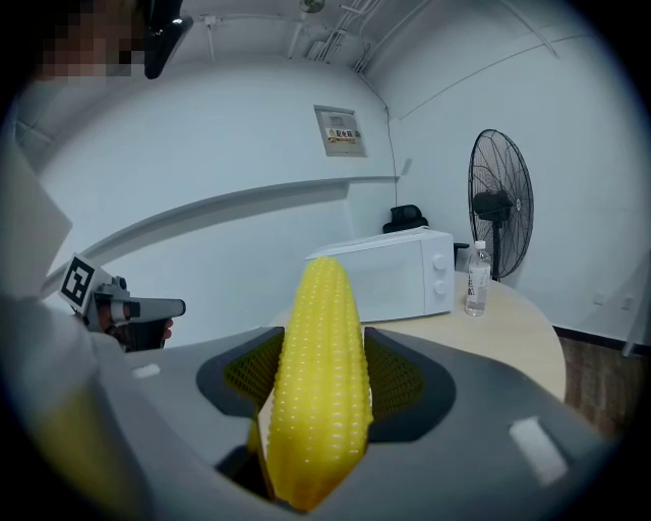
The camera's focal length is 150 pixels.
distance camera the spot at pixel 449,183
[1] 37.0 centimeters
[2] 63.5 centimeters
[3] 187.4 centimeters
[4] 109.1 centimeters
[4]
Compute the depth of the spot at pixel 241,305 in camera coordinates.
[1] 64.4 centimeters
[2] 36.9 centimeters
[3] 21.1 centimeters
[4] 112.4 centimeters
[4]
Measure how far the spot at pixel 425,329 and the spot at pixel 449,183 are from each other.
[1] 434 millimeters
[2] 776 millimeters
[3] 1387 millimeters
[3]
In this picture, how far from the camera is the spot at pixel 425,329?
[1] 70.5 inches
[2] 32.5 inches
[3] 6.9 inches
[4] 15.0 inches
[4]
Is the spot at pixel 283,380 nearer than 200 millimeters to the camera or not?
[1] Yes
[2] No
[1]
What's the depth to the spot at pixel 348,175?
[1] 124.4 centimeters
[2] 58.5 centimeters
[1]
